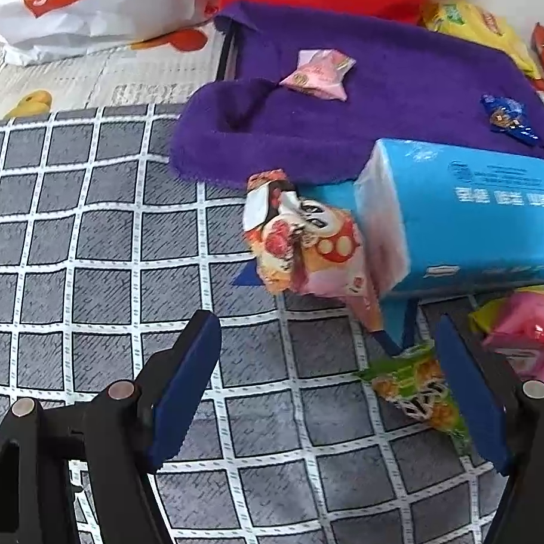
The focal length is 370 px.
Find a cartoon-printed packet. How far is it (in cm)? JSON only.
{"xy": [304, 242], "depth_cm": 16.3}
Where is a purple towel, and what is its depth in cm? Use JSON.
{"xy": [394, 88], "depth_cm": 33.5}
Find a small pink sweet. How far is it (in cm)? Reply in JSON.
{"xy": [317, 74], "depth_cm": 28.9}
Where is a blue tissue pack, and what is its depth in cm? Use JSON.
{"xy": [477, 218], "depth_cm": 19.2}
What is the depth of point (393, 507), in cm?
14.5
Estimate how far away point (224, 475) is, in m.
0.141
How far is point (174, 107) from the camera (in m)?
0.258
